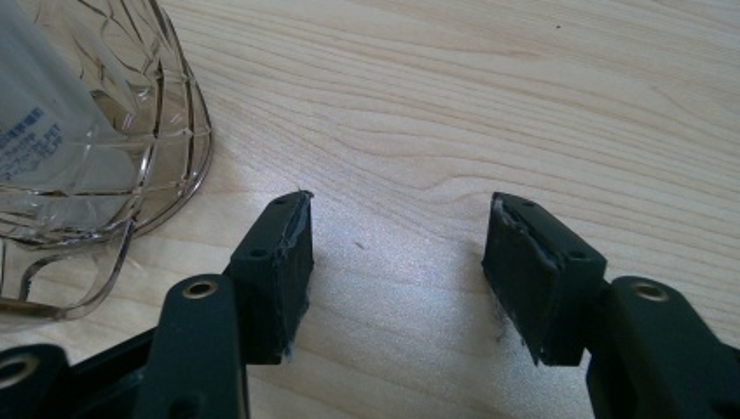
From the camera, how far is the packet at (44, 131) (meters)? That's 0.076m.
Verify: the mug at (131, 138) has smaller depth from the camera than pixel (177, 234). Yes
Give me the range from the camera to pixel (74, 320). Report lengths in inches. The depth is 3.9in.
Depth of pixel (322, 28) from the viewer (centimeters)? The camera is 16.1cm from pixel (322, 28).
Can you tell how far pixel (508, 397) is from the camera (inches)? Approximately 3.6in.
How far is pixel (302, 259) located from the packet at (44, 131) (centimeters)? It's about 5.8cm.
